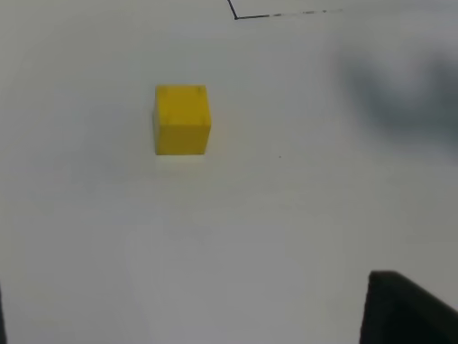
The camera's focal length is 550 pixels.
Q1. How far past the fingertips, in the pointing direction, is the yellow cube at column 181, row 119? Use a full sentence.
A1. The gripper's remaining advance to be level with the yellow cube at column 181, row 119 is 11.3 in.

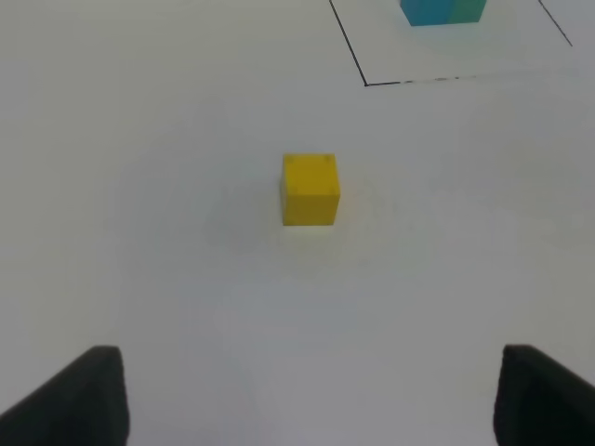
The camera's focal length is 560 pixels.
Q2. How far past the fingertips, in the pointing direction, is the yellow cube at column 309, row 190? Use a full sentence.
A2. The gripper's remaining advance to be level with the yellow cube at column 309, row 190 is 11.3 in.

